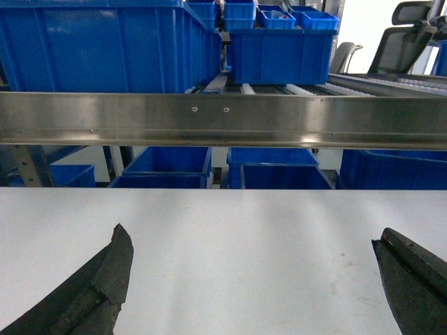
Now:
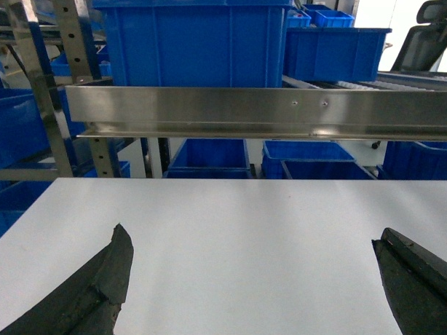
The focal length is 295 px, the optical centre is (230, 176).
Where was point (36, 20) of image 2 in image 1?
out of view
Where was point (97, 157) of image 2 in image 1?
[20, 164]
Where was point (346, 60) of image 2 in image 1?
[294, 63]
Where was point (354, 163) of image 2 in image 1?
[316, 168]
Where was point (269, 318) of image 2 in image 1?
out of view
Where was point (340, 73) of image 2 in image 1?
[288, 76]
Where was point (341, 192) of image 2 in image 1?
[248, 203]
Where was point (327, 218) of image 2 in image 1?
[219, 232]
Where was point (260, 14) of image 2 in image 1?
[147, 16]
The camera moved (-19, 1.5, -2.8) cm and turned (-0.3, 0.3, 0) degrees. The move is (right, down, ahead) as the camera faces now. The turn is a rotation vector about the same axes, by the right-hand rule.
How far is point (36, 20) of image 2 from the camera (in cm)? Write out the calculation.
In image 1: out of view, so can't triangulate
Depth by eye: about 60.6 cm
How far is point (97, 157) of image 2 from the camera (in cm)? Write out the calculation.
In image 1: (20, 164)
Lens distortion: small
With the camera's turn undone = (20, 164) rotated by (0.3, -0.3, 0) degrees = (18, 162)
Disparity in x = 18 - 97 = -79 px
Pixels from centre = 18 - 230 = -212 px
Depth = (focal length * move right - pixels from centre * move ahead) / disparity = (295 * (-19) - (-212) * (-2.8)) / (-79) = (-5605 - 593.6) / (-79) = -6198.6 / (-79) = 78.5 cm
